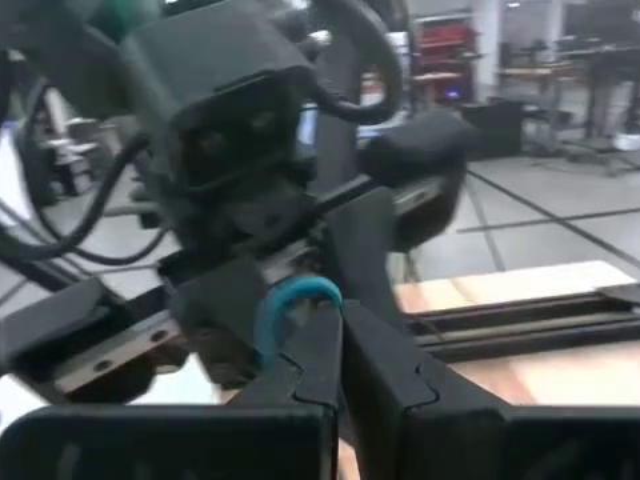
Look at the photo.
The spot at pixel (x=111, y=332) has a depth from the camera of 14cm.
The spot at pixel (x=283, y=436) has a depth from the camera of 4cm.
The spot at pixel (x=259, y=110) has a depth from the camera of 13cm.
